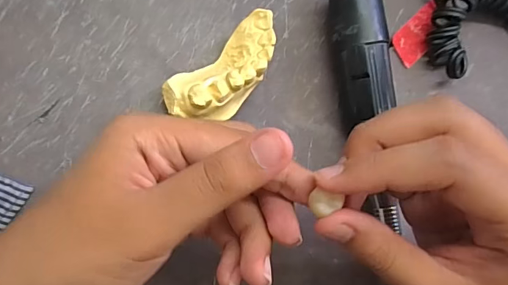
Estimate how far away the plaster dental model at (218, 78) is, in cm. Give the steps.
Opposite edges: (164, 107), (273, 19)
Actual span ≈ 7.4 cm
Apparent span = √((273 − 164)² + (107 − 19)²) = 140 px
Focal length ≈ 420 px
Depth = focal length × actual span ÷ apparent span = 420 × 7.4 ÷ 140 = 22.2 cm
